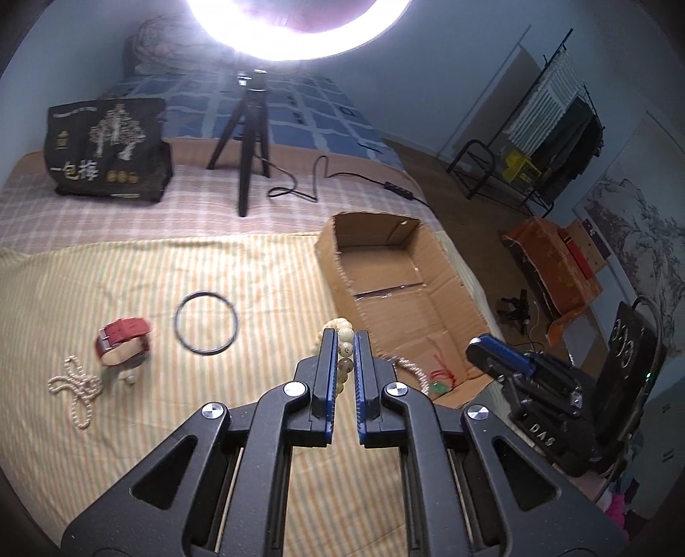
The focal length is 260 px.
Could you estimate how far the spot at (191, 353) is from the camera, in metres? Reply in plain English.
The spot at (191, 353) has a depth from the camera of 0.216 metres.
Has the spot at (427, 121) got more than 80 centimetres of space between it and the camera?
Yes
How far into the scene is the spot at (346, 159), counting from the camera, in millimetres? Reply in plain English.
The range from the camera to the spot at (346, 159) is 564 millimetres.
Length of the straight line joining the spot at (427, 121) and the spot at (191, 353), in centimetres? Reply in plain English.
The actual distance between the spot at (427, 121) and the spot at (191, 353) is close to 206.8 centimetres.
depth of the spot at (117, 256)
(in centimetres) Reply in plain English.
The camera is separated from the spot at (117, 256) by 22.7 centimetres.
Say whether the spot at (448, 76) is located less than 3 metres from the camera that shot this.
Yes
